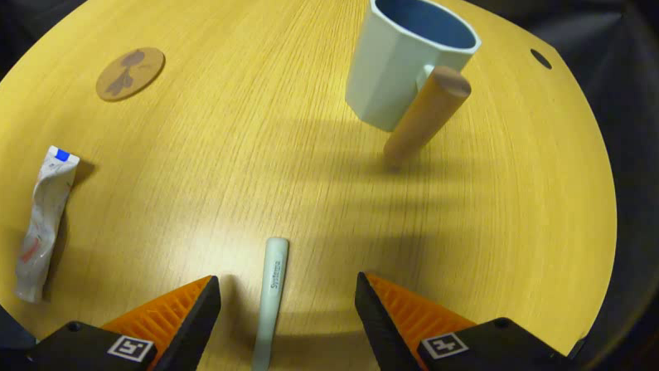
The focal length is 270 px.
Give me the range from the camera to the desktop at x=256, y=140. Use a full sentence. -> The desktop at x=256, y=140 lies at roughly 7.5 inches from the camera.
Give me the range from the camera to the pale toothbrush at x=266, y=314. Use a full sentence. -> The pale toothbrush at x=266, y=314 lies at roughly 5.6 inches from the camera.
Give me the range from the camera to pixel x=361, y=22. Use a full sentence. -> Pixel x=361, y=22 lies at roughly 10.7 inches from the camera.
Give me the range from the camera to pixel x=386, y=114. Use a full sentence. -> Pixel x=386, y=114 lies at roughly 7.5 inches from the camera.
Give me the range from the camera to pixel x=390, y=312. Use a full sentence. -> Pixel x=390, y=312 lies at roughly 4.2 inches from the camera.
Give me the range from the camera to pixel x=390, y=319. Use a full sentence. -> Pixel x=390, y=319 lies at roughly 4.0 inches from the camera.
